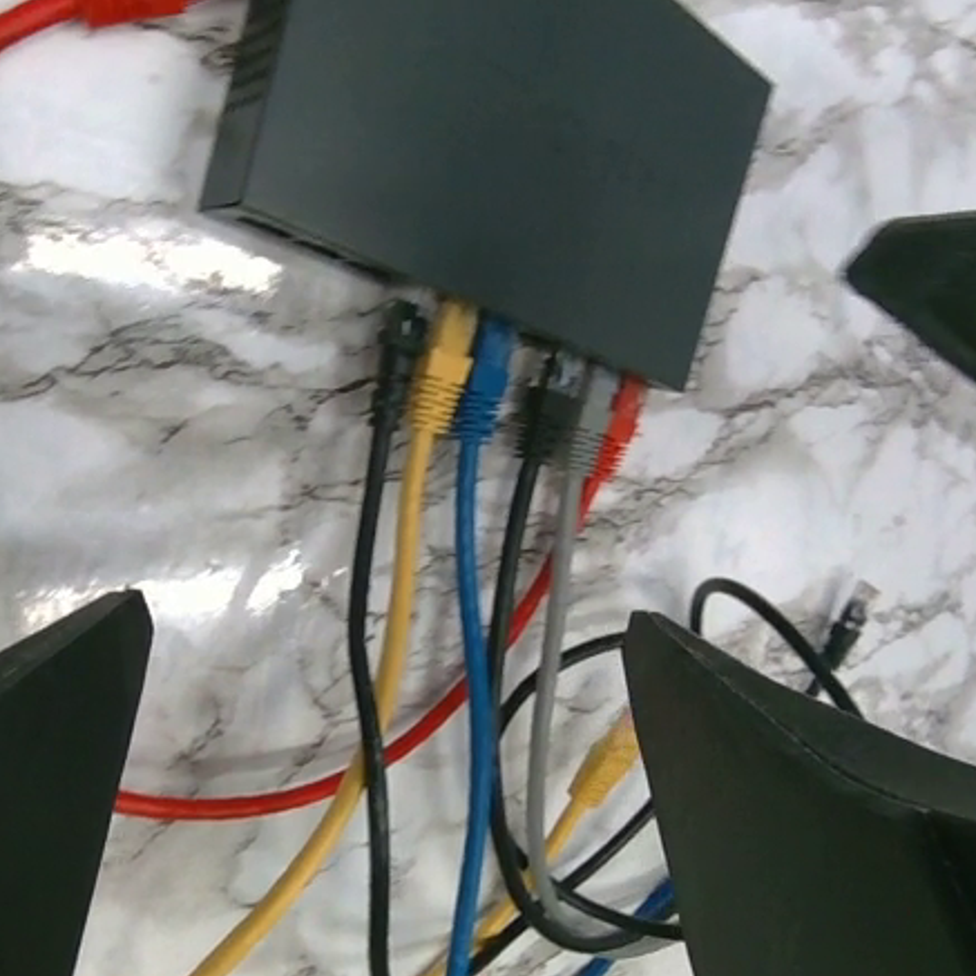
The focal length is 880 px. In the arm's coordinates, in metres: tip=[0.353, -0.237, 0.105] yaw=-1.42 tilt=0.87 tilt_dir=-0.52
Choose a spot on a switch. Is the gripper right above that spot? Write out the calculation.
Switch: pixel (479, 135)
Where the gripper would land: (182, 534)
Error right in the picture ≈ 0.069 m
Error up in the picture ≈ 0.096 m
Picture right, in the arm's axes = (cos(yaw), sin(yaw)) = (cos(-1.42), sin(-1.42)) = (0.150, -0.989)
Picture up, in the arm's axes = (-sin(yaw), cos(yaw)) = (0.989, 0.150)
Move = error right × picture right + error up × picture up = 0.069 × (0.150, -0.989) + 0.096 × (0.989, 0.150) = (0.105, -0.054) m
New position = tip + move = (0.353, -0.237) + (0.105, -0.054) = (0.458, -0.291) m
Distance to move = √(0.105² + (-0.054)²) = 0.118 m
Lined up (within 0.02 m)? 0.118 ≥ 0.02, so no
